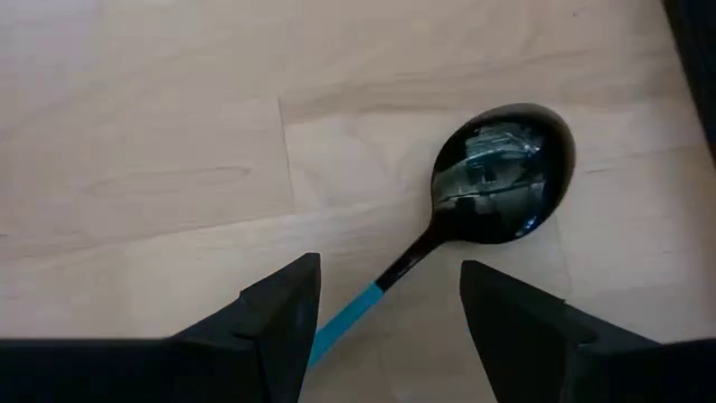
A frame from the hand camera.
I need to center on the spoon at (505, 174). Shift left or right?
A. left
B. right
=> B
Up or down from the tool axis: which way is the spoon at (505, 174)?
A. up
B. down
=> A
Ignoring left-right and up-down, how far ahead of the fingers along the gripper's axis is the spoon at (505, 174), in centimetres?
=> 1.7cm
